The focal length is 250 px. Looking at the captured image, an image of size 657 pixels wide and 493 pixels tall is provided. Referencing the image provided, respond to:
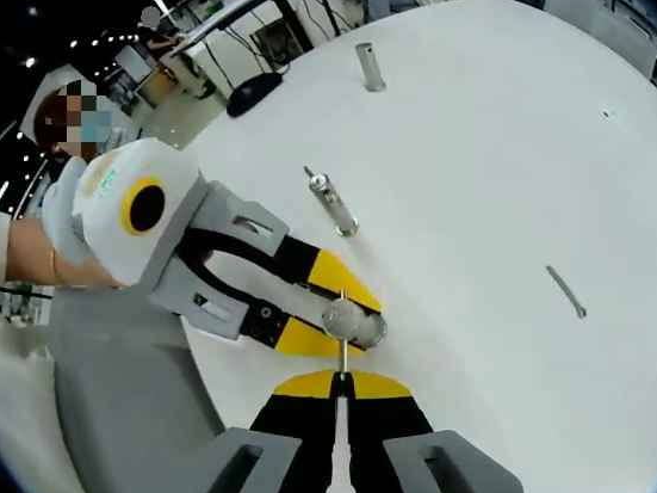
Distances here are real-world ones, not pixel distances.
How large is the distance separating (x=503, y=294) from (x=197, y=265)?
0.667 feet

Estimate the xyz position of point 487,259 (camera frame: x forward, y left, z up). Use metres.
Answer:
(0.156, -0.114, -0.008)

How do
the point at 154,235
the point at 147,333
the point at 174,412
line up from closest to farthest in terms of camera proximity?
the point at 154,235, the point at 174,412, the point at 147,333

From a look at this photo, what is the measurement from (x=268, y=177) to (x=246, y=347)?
0.178 metres

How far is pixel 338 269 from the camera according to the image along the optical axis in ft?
0.450

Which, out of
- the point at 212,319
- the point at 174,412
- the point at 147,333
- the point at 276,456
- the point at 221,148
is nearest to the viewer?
the point at 276,456

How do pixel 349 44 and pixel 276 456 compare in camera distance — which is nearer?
pixel 276 456

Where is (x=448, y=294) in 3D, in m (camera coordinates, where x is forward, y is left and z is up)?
(0.158, -0.083, -0.032)

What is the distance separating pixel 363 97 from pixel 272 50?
2.299 metres

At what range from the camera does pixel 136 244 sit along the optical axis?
8.2cm

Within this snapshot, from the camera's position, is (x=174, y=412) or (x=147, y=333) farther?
(x=147, y=333)

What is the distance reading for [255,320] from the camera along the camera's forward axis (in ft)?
0.411

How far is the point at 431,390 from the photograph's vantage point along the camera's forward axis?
137 millimetres

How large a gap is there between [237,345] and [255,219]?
12.5 centimetres

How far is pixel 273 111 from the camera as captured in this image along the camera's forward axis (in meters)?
0.324

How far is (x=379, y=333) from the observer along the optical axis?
0.156m

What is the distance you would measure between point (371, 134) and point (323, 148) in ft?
0.171

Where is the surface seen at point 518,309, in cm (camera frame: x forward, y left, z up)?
(13.4, -13.1, -4.2)

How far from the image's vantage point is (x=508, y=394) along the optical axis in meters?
0.114

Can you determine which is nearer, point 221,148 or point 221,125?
point 221,148

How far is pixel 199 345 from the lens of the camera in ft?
0.710

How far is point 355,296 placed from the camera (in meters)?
0.136

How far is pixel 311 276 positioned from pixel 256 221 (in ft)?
0.148
